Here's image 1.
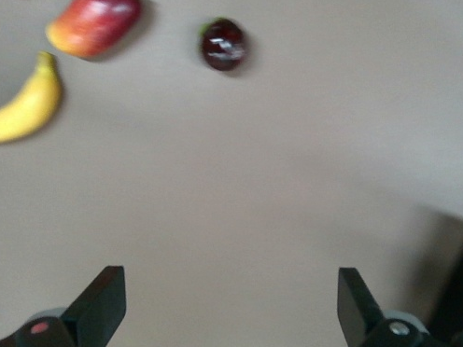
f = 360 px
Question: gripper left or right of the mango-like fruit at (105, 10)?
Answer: right

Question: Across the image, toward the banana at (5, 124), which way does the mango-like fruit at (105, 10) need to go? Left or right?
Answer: left

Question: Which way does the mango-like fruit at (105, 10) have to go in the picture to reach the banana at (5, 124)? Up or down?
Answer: down

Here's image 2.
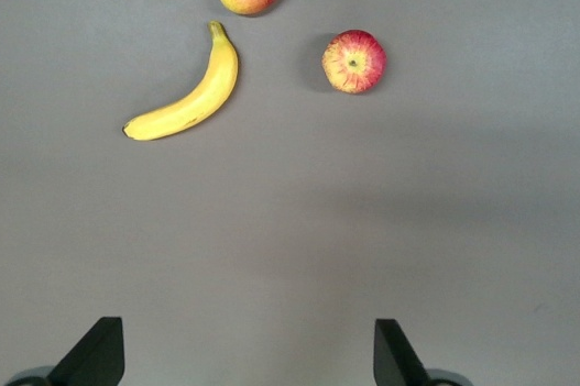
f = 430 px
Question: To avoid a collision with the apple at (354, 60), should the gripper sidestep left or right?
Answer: left

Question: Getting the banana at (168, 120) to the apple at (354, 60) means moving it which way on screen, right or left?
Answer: right

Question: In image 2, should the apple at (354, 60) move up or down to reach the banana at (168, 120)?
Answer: down

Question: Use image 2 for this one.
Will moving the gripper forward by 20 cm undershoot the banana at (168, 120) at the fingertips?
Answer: yep

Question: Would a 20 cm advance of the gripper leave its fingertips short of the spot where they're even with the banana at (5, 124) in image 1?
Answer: yep

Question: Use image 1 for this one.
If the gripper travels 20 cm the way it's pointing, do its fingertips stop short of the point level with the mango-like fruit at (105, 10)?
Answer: yep

